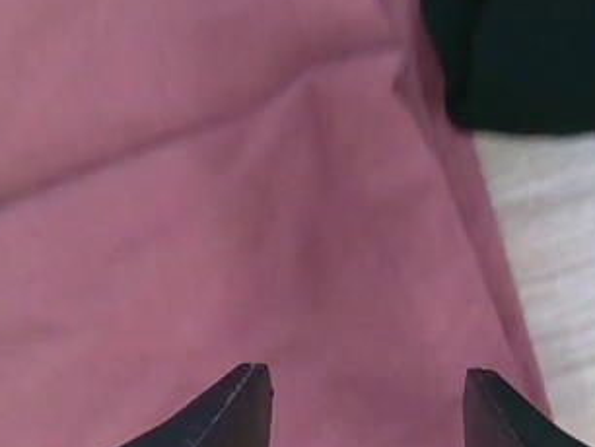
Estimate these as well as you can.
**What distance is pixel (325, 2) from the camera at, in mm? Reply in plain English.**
The depth is 204 mm.

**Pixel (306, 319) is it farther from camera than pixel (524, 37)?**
yes

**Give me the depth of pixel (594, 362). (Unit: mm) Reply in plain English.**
Roughly 203 mm.

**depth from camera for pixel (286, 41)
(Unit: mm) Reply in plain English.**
About 207 mm from the camera.

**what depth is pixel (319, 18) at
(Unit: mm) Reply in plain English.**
205 mm.

